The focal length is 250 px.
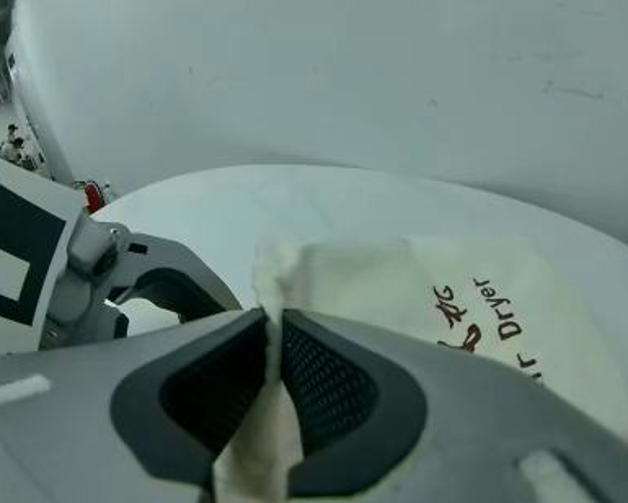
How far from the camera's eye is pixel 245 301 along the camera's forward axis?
0.837ft

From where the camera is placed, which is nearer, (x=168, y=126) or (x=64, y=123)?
(x=168, y=126)

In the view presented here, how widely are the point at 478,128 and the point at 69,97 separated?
1846 millimetres

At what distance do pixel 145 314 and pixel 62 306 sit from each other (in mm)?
180

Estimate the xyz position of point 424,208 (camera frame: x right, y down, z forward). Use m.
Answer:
(0.156, -0.055, 0.332)

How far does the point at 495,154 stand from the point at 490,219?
98 millimetres

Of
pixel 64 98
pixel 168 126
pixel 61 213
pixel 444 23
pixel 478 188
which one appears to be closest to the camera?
pixel 61 213

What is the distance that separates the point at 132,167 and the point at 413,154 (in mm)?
1105

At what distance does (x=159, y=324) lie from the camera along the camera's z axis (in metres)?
0.24

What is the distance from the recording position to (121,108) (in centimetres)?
62.8

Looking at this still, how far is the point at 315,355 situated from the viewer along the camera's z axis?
0.10 m

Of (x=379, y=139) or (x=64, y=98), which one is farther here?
(x=64, y=98)

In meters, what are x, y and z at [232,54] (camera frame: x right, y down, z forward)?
(-0.149, -0.368, 0.351)

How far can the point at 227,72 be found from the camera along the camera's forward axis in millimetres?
383

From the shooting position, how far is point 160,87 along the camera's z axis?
480mm

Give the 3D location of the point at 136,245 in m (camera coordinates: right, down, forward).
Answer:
(-0.115, 0.001, 0.138)

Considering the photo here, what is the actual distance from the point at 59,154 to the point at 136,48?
2716 mm

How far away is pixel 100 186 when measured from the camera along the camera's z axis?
54.12 inches

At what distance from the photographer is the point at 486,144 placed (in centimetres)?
30.0

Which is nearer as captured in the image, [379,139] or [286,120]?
[379,139]

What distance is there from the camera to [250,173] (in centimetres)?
45.1

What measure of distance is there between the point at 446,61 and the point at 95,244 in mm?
403

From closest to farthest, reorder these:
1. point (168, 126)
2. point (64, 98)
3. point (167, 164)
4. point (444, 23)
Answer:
1. point (444, 23)
2. point (168, 126)
3. point (167, 164)
4. point (64, 98)
